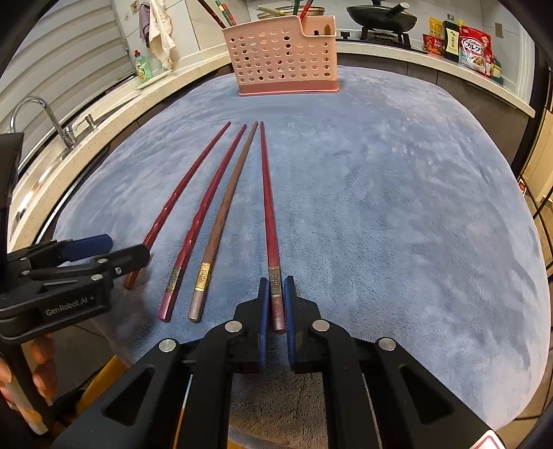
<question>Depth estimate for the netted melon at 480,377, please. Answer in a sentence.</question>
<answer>I don't see a netted melon.</answer>
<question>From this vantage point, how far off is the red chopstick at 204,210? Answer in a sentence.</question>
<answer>The red chopstick at 204,210 sits about 171 mm away.</answer>
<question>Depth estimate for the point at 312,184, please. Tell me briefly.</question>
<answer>Looks like 172 mm.</answer>
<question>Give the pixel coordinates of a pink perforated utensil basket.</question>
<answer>283,58</answer>
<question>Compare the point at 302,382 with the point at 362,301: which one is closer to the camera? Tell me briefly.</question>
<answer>The point at 302,382, by the look of it.</answer>
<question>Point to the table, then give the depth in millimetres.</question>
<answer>397,214, 142 mm</answer>
